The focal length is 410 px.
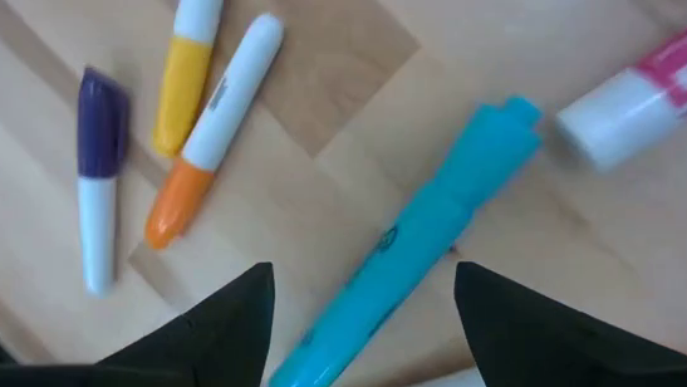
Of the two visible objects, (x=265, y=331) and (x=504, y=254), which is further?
(x=504, y=254)

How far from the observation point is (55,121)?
0.492ft

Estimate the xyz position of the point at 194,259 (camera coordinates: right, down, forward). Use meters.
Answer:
(-0.056, 0.025, 0.150)

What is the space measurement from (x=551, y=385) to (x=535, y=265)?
0.058 metres

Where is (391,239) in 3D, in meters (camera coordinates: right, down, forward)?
(0.013, 0.013, 0.116)

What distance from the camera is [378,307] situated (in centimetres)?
11.9

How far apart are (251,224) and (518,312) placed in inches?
3.59

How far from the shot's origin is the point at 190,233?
148 millimetres

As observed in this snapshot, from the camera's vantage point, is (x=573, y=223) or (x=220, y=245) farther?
(x=220, y=245)

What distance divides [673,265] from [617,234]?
16mm

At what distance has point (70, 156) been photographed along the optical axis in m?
0.152

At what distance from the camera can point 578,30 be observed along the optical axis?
10.5 cm

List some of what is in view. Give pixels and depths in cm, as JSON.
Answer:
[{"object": "light-blue marker", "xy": [406, 260], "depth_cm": 11.4}, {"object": "purple-capped marker", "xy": [99, 191], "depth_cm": 14.4}]

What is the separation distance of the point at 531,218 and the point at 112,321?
167 mm

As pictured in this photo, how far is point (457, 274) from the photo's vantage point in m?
0.105

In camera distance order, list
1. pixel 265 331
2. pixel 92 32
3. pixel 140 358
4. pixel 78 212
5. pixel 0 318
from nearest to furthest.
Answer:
pixel 140 358
pixel 265 331
pixel 92 32
pixel 78 212
pixel 0 318

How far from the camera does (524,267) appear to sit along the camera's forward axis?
122 mm

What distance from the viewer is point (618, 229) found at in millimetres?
114
